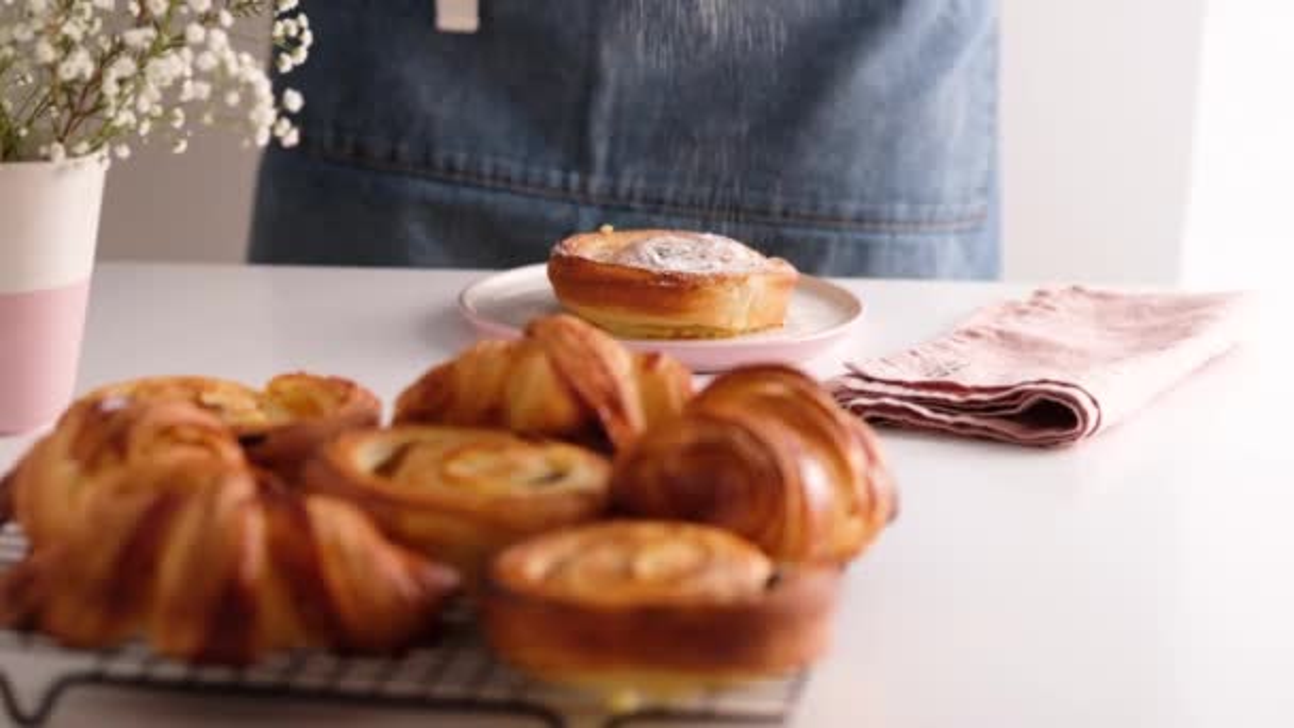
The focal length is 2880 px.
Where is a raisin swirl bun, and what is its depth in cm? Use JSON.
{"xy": [654, 607], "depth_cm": 86.7}
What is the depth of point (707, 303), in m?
1.307
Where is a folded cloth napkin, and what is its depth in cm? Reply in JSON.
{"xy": [1048, 362], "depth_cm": 129.3}
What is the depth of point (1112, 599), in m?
1.028
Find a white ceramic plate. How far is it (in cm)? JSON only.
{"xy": [705, 354], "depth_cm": 129.0}
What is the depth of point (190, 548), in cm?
88.9
